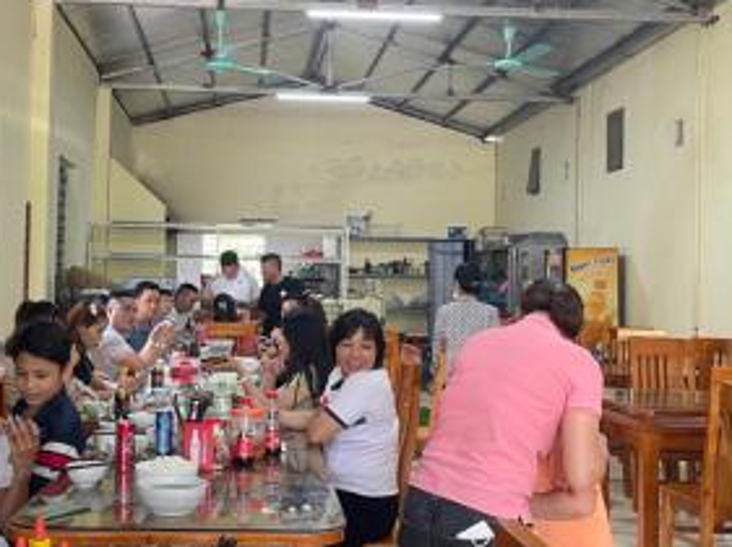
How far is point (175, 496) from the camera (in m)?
2.439
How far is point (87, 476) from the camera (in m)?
2.701
